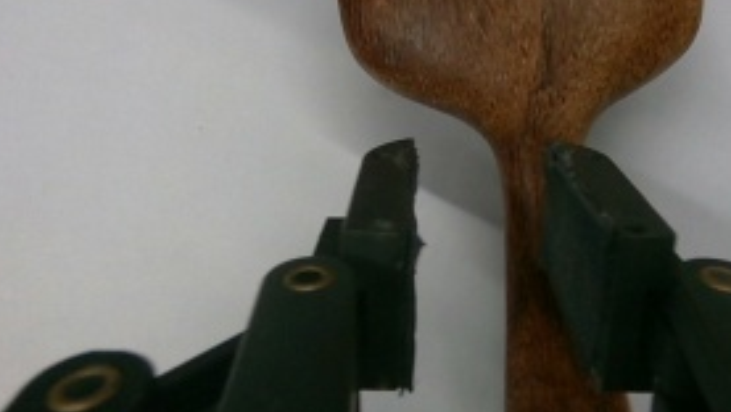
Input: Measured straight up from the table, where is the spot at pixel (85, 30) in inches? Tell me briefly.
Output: Measured up from the table, the spot at pixel (85, 30) is at 0.0 inches.
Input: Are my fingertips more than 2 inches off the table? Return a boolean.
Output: False.
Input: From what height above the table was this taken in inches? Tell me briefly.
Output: The lens's height over the table is 5.6 inches.
